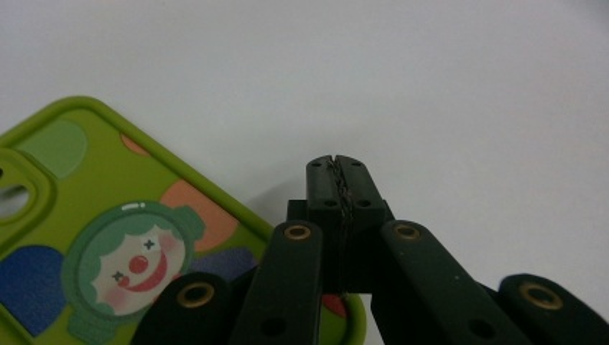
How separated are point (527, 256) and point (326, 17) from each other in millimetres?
160

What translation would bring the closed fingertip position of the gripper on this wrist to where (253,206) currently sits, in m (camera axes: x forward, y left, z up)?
(0.012, 0.030, -0.006)

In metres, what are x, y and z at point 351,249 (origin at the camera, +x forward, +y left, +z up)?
(0.079, -0.012, -0.019)

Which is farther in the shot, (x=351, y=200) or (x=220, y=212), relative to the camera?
(x=220, y=212)

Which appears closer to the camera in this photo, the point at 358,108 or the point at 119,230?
the point at 119,230

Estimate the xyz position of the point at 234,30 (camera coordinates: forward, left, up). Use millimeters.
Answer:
(174, 39, 80)

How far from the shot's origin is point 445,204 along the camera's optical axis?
0.13 metres

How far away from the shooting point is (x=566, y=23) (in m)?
0.20

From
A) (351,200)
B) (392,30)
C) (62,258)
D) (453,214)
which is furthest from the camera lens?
(392,30)

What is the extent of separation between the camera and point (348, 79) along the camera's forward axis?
0.16 meters

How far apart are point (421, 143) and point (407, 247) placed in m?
0.09

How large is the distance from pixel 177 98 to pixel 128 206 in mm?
61

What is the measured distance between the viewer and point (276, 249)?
6.6 centimetres

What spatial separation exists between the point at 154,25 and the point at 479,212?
19.0cm

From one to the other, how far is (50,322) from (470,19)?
0.824ft

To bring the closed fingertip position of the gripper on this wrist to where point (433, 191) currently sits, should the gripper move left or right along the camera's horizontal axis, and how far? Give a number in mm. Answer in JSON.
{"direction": "right", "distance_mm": 46}

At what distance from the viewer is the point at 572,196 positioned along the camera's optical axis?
0.14m

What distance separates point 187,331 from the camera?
49 mm

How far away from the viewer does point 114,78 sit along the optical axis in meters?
0.15

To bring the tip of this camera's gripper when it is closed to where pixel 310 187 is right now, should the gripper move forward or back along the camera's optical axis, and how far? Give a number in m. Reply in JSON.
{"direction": "back", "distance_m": 0.025}

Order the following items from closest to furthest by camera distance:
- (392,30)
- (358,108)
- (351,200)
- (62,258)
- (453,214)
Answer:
(351,200) → (62,258) → (453,214) → (358,108) → (392,30)

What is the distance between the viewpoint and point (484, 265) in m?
0.12

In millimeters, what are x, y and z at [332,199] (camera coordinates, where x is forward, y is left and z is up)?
(82, -7, -7)

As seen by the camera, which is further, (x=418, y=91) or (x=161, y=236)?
(x=418, y=91)

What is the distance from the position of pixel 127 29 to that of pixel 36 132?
0.258 feet

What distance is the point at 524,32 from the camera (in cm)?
19.3

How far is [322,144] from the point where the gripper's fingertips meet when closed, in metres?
0.04
